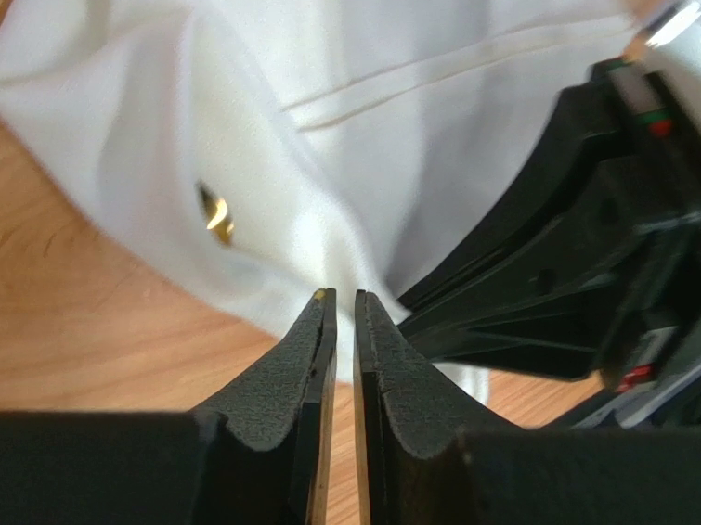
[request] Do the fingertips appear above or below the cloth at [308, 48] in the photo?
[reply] Below
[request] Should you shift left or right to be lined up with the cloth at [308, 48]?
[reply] Left
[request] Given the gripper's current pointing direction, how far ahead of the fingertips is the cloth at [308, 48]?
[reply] Approx. 98 mm
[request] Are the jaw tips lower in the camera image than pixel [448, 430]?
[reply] No
